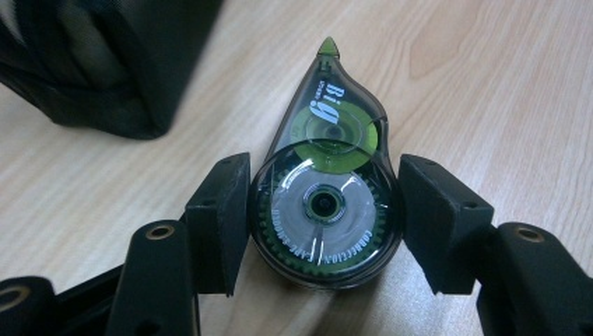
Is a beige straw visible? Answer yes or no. No
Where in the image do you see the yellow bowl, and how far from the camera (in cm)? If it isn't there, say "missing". missing
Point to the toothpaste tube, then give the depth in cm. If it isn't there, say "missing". missing
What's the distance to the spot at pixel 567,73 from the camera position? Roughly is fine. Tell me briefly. About 15 centimeters.
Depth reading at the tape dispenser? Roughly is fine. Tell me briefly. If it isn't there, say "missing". 9 centimeters or so.
